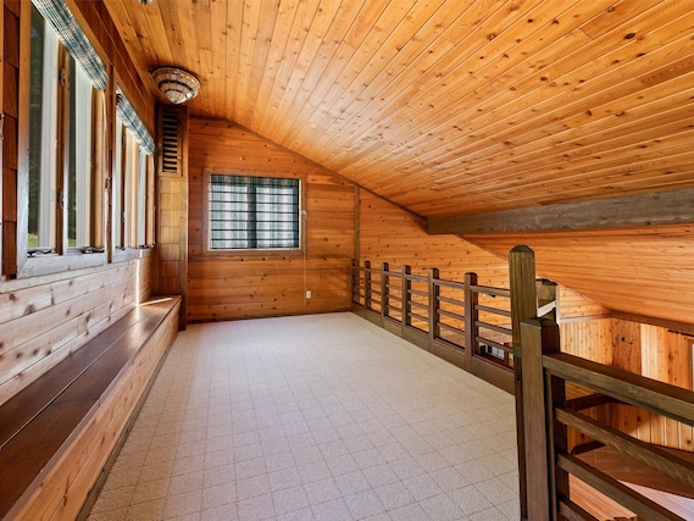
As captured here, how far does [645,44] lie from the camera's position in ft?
5.63

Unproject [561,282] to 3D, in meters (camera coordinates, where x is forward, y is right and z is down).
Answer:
(5.44, 3.40, 0.35)

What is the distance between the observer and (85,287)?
7.18ft

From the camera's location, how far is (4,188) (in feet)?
4.25

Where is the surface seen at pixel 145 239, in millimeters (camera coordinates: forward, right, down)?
(3821, -2155, -222)

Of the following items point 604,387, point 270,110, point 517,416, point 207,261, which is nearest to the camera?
point 604,387

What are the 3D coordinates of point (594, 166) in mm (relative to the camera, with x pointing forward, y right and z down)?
(2774, 2004, -759)

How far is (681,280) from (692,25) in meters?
3.22

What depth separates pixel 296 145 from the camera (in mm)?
4982

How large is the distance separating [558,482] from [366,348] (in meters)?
2.65

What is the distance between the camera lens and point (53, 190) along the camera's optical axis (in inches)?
67.7

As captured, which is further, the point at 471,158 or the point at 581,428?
the point at 471,158

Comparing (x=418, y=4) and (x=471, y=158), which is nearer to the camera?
(x=418, y=4)

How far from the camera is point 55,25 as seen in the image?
66.7 inches

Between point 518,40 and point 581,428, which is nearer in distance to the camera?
point 581,428

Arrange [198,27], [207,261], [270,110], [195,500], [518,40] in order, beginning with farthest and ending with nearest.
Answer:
[207,261] → [270,110] → [198,27] → [518,40] → [195,500]

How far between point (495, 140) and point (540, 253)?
7.65ft

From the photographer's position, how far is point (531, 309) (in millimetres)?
1173

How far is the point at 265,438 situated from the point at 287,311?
3359 millimetres

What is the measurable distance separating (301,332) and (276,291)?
1.11m

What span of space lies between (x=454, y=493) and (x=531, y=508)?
18.1 inches

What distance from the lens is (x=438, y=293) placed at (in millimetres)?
3513

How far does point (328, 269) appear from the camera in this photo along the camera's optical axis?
5.51m
